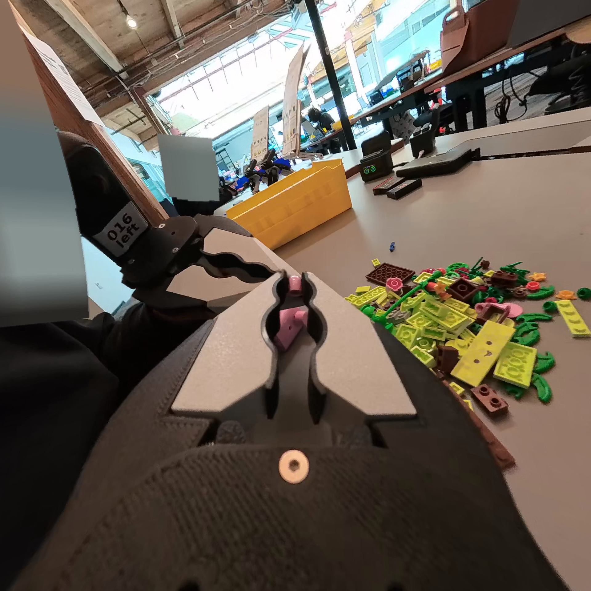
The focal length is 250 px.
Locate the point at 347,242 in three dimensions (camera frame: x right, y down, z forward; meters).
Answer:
(0.088, -0.091, 0.425)

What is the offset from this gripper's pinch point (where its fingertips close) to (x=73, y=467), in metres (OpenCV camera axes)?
(-0.176, 0.151, 0.044)

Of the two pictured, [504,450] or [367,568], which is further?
[504,450]

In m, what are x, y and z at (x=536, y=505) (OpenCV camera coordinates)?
(0.108, 0.095, 0.112)

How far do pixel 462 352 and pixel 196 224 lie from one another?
0.223m

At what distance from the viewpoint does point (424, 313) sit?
204 millimetres

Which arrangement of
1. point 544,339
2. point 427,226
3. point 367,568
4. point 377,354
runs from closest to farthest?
point 367,568 → point 377,354 → point 544,339 → point 427,226

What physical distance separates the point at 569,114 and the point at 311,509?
0.704m

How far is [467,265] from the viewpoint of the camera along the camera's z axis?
247mm

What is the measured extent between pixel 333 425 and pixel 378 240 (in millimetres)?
349

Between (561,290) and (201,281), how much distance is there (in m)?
0.265

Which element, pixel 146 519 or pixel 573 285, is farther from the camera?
pixel 573 285

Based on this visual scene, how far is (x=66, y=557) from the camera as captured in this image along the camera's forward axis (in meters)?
0.042

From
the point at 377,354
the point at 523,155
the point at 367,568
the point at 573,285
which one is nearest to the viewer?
the point at 367,568

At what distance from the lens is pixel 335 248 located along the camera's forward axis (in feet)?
1.397

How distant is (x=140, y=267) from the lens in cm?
19.5

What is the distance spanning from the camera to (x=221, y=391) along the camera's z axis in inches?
2.70

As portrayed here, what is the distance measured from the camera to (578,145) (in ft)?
1.101

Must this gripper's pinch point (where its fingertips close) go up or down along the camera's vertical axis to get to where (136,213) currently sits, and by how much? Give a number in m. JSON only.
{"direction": "up", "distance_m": 0.052}

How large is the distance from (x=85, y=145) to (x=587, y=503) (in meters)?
0.308

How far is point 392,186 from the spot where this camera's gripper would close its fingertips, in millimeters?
471

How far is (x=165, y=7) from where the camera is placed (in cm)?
373.3

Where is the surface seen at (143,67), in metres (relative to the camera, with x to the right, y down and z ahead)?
(-2.746, -4.124, 4.492)

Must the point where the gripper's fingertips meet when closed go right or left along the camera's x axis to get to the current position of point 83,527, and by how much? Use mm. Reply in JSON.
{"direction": "left", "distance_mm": 38}

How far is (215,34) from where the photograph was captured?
15.286ft

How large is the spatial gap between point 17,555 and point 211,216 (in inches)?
9.84
